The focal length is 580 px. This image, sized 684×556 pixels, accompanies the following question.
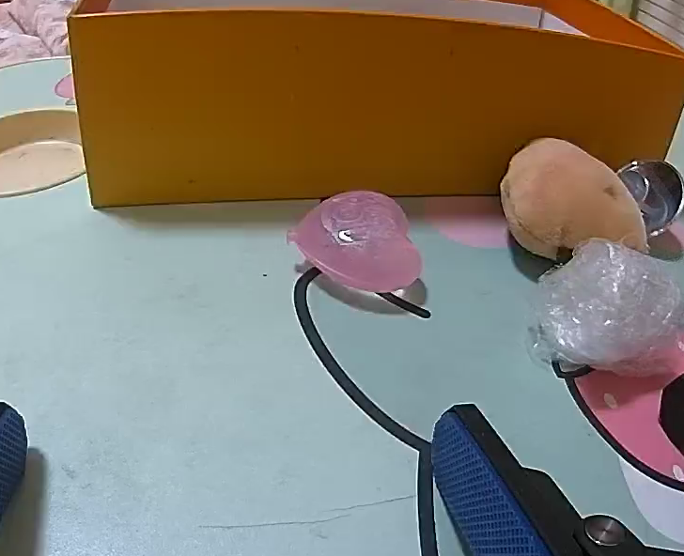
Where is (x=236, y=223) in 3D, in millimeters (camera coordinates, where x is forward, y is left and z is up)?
(182, 33, 17)

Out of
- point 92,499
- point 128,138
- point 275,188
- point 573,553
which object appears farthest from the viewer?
point 275,188

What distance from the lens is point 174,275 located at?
0.159 meters

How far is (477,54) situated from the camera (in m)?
0.171

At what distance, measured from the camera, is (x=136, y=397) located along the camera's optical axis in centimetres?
12.5

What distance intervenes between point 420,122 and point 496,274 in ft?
0.179

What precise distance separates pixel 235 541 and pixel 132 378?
48 mm

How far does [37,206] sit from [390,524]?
0.500 feet

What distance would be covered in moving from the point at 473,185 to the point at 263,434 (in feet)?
0.415

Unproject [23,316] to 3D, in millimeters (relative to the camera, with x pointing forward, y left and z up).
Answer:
(138, 84, -11)

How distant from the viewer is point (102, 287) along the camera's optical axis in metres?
0.151

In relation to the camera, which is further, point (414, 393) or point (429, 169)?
point (429, 169)

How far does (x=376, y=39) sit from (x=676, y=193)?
0.419 ft

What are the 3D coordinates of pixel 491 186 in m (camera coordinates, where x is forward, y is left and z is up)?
(0.210, -0.057, 0.033)

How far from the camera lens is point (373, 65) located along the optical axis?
0.548ft

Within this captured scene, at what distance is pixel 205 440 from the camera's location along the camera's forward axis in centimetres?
11.9

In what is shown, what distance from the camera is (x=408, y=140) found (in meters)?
0.188

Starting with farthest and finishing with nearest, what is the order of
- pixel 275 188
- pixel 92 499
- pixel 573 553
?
pixel 275 188 > pixel 92 499 > pixel 573 553

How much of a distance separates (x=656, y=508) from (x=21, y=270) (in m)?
0.184

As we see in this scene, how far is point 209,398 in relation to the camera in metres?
0.128

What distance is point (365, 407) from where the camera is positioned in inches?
5.22

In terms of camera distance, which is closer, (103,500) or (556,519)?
(556,519)

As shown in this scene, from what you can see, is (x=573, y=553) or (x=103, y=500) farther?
(x=103, y=500)
